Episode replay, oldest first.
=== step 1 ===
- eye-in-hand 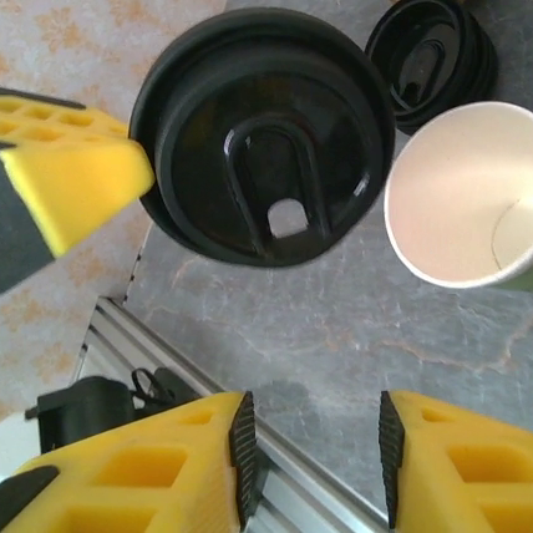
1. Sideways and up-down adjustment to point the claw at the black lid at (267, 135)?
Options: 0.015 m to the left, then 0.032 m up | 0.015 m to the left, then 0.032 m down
0.015 m to the left, then 0.032 m up
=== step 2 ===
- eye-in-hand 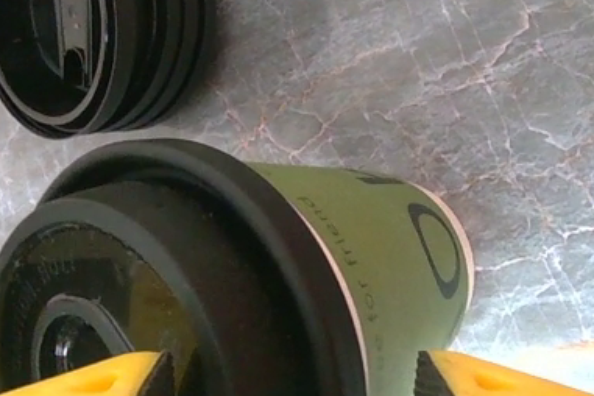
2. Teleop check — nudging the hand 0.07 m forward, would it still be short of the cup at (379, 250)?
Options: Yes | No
No
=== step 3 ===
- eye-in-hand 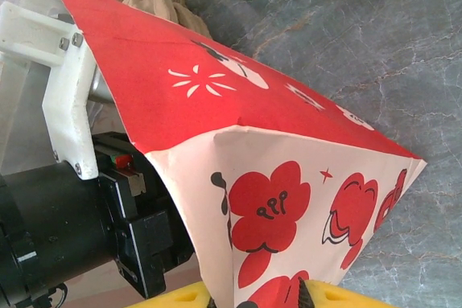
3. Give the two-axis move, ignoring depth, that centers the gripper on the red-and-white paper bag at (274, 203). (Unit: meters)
0.004 m to the right, then 0.016 m up
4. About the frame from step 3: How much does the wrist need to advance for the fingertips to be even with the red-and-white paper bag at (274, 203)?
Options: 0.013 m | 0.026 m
0.026 m
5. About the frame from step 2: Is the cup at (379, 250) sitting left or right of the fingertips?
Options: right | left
right
